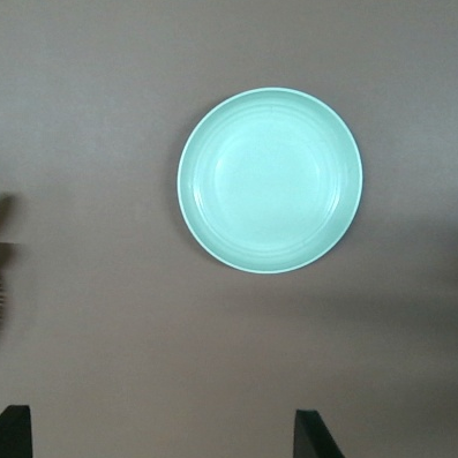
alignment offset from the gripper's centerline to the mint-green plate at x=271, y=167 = right: 0.099 m; up: 0.142 m
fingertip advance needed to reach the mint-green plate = 0.349 m
